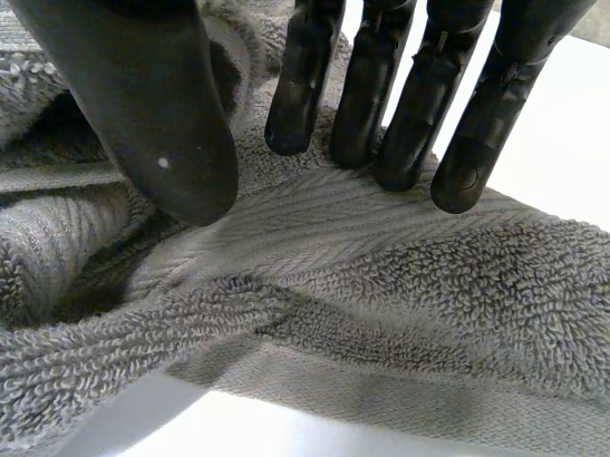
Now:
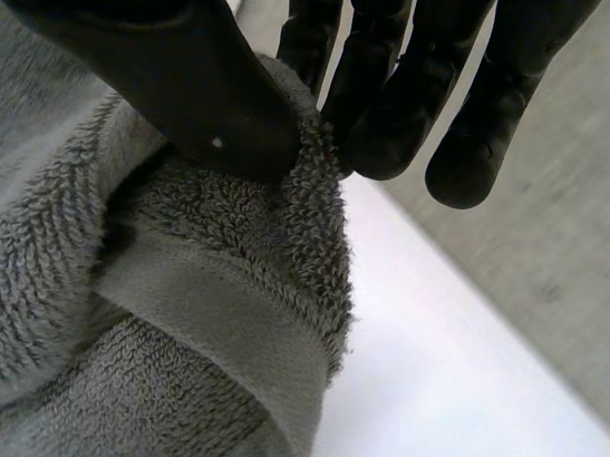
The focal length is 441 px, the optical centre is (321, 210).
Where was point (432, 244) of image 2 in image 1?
[596, 44]
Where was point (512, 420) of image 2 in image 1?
out of view
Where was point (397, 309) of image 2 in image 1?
[604, 98]
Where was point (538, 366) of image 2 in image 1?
out of view
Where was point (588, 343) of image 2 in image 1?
out of view
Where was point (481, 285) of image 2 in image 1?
out of view
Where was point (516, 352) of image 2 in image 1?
out of view
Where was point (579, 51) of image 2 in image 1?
out of view
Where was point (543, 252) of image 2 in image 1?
out of view
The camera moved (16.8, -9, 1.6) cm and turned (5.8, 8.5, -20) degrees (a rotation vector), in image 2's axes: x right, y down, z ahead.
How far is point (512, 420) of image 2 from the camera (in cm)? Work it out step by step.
Match in image 1: out of view, so can't triangulate
Depth by eye ≈ 47.6 cm
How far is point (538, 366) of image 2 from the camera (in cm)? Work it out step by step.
Match in image 1: out of view, so can't triangulate
Depth by eye ≈ 55.1 cm
